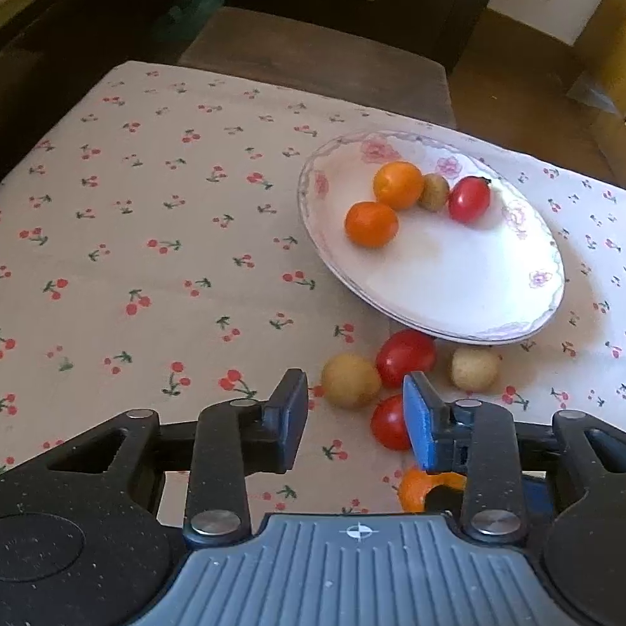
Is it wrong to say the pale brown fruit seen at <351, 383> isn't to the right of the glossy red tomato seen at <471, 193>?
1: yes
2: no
2: no
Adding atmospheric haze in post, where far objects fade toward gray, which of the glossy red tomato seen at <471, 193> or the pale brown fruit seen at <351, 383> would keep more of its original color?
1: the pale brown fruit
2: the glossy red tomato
1: the pale brown fruit
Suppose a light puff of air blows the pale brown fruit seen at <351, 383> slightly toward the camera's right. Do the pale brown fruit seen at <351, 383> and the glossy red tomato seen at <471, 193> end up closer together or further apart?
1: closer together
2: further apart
1: closer together
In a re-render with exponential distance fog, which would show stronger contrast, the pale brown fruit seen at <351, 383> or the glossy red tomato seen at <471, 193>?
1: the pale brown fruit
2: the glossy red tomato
1: the pale brown fruit
